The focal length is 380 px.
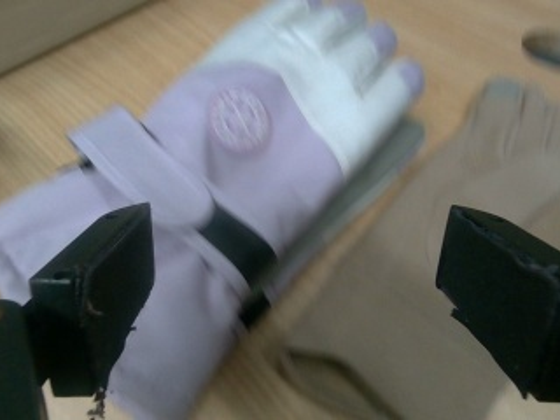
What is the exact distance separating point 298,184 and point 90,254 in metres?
0.114

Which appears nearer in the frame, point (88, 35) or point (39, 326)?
point (39, 326)

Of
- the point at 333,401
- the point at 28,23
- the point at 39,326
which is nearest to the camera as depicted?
the point at 39,326

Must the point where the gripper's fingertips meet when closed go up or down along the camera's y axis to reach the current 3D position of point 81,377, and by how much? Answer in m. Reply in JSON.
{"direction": "down", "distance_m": 0.023}

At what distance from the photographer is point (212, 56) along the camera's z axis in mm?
193

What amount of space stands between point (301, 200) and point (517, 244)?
10.2 cm

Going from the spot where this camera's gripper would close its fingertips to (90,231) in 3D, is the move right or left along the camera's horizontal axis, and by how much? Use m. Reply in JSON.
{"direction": "left", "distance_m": 0.042}

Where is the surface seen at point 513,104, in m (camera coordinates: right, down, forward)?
(0.148, -0.067, 0.249)

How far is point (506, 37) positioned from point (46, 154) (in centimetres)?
35.7

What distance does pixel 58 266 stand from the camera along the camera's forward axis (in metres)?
0.063

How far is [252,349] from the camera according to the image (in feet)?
0.591

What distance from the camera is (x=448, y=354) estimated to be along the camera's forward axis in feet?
0.598

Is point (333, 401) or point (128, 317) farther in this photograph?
point (333, 401)

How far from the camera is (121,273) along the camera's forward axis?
0.250 feet

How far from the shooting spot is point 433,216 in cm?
22.2

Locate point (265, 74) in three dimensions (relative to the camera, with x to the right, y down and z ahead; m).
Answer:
(-0.007, -0.065, 0.182)

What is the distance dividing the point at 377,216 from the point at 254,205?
0.300ft

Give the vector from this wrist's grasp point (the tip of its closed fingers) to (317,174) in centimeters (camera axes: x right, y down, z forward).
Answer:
(1.5, -2.3, 6.3)

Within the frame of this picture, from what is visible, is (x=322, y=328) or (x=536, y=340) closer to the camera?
(x=536, y=340)

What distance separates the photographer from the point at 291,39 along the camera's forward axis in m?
0.196

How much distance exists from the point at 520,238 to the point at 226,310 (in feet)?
0.333

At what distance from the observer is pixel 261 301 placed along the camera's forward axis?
0.608 feet

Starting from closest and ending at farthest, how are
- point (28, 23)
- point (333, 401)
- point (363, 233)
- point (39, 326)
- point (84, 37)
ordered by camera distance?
1. point (39, 326)
2. point (333, 401)
3. point (363, 233)
4. point (28, 23)
5. point (84, 37)

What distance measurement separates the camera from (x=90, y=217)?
0.146m

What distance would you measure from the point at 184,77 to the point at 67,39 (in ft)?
0.587

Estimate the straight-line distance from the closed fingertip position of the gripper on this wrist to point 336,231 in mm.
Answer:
104

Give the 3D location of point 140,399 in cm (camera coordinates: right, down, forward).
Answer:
(-5.0, 6.8, 13.4)
